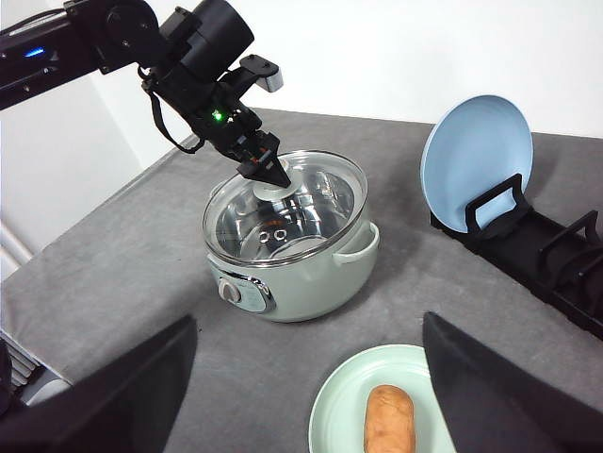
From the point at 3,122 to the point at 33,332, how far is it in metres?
0.942

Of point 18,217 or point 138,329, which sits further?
point 18,217

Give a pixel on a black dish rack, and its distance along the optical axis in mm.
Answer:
(546, 255), 540 mm

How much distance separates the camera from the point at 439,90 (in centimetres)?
87.9

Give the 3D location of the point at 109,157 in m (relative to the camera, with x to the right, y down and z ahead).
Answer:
(-0.785, -0.267, 1.681)

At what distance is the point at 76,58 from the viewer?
36.7 cm

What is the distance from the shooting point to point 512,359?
51.1cm

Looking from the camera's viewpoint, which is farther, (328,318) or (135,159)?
(135,159)

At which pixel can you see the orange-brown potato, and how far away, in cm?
[389, 420], 43.9 cm

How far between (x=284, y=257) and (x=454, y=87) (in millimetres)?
560

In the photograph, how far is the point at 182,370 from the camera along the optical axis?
11.1cm

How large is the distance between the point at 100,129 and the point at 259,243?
123.2 centimetres

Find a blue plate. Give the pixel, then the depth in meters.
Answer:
(476, 156), 0.644 meters

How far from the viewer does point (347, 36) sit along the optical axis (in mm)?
911

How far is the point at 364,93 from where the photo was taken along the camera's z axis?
0.983m

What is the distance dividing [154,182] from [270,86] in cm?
61.8

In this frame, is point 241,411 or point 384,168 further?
point 384,168

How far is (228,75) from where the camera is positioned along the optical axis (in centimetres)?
47.8

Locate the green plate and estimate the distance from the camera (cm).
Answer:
(339, 406), 50.4 cm

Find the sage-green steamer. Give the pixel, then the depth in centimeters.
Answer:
(320, 274), 53.9 centimeters

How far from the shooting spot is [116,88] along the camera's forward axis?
1518 millimetres

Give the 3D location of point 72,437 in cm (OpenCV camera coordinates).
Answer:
(-3.8, 3.4, 6.9)
